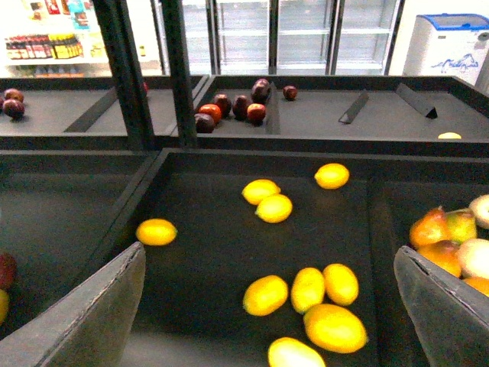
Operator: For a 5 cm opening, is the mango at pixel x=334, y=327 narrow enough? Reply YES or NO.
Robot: NO
